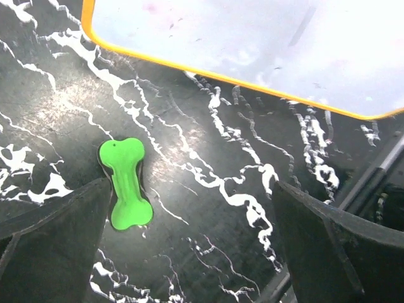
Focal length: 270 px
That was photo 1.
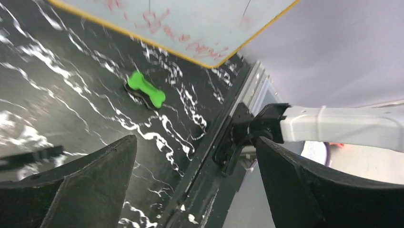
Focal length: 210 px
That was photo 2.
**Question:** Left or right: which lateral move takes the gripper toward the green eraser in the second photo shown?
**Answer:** left

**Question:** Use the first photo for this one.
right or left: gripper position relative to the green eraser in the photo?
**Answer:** right

